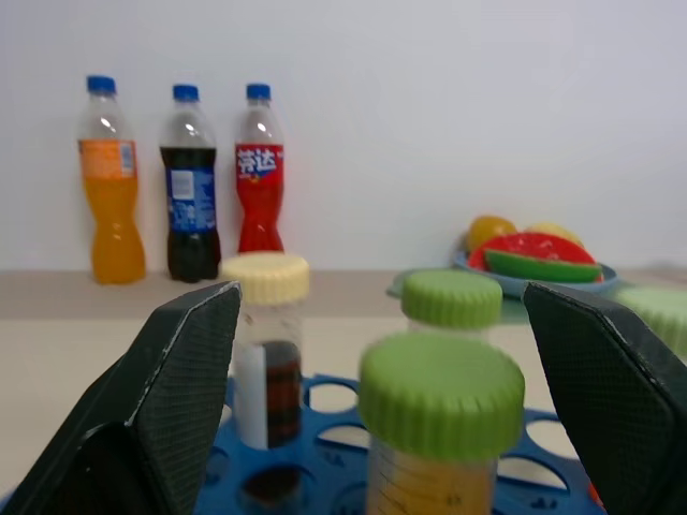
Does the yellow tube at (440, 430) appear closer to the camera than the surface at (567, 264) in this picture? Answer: Yes.
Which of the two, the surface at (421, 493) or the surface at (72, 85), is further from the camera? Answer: The surface at (72, 85).
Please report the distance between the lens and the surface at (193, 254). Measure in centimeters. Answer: ~54.3 cm.
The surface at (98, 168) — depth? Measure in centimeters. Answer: ~49.7 cm.
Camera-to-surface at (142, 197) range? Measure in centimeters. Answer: ~56.0 cm.
